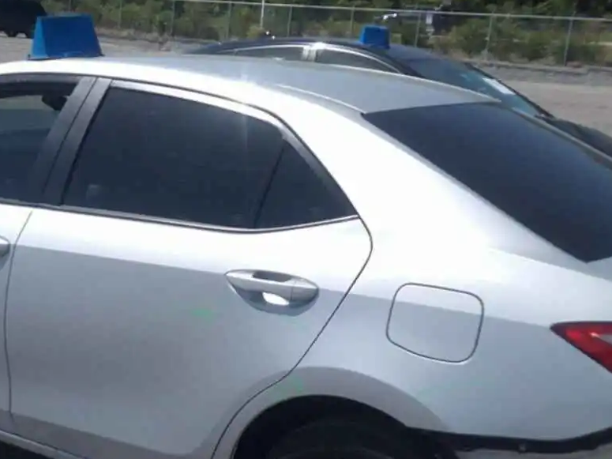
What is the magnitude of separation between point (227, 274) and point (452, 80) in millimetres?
7010

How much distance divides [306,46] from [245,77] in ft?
21.7

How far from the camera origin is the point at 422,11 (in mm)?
39849

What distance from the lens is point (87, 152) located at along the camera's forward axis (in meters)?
4.37

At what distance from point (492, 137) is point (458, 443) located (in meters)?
1.26

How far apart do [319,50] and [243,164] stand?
6862 mm

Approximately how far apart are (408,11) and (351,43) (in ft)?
94.0

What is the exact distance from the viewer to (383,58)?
33.7 feet

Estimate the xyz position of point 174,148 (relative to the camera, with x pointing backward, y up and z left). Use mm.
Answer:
(-4209, 266, 436)

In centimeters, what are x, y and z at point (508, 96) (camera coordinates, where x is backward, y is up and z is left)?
(-1069, 110, -168)

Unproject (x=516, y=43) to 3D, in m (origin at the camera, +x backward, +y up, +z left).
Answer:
(-36.88, 5.31, -6.02)

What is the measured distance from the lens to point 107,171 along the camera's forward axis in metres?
4.30

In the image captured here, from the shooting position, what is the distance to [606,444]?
3282mm

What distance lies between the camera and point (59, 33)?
721 centimetres

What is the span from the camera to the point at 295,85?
433 centimetres

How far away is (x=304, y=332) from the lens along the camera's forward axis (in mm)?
3675

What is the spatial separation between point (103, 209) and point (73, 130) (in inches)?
14.5

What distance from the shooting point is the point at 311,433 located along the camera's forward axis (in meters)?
3.69
